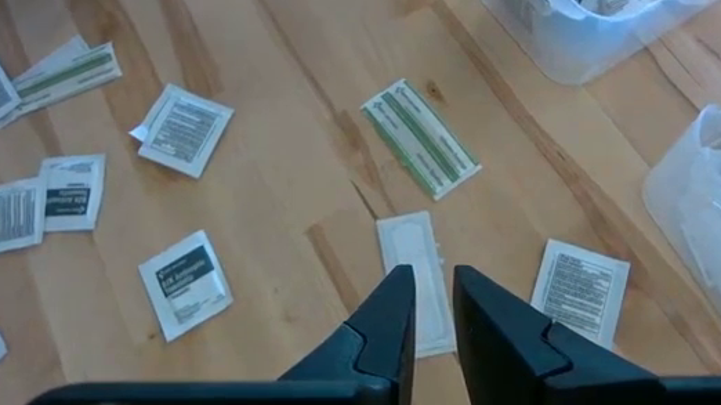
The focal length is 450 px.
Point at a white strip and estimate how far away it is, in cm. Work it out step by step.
Location: (406, 230)
Opposite edges: (401, 215), (432, 354)
Span in pixels = √((432 − 401)² + (354 − 215)²) = 142 px
True span ≈ 8.9 cm
Distance from the camera = focal length × true span ÷ span in pixels = 450 × 8.9 ÷ 142 = 28.2 cm
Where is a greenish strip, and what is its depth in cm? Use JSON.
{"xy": [388, 97], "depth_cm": 32.2}
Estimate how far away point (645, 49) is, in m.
0.321
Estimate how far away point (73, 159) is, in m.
0.325
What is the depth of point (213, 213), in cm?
30.7
